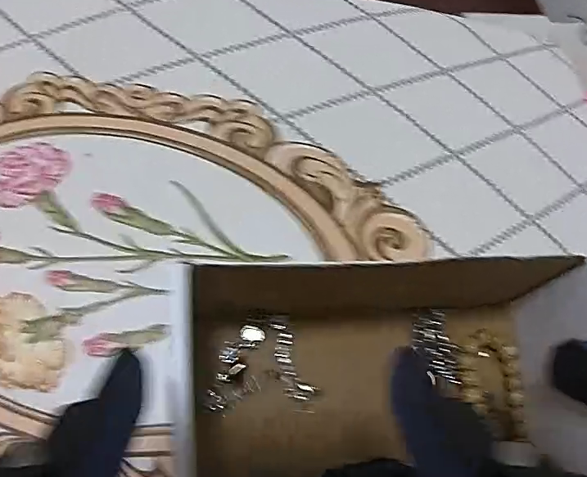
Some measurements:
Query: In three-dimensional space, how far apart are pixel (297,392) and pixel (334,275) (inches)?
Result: about 3 in
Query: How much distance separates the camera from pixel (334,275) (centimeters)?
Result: about 18 cm
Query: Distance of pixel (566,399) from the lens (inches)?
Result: about 8 in
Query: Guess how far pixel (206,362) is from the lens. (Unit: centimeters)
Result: about 21 cm
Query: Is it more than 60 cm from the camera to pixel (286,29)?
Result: no
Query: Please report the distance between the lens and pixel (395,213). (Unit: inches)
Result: about 10 in
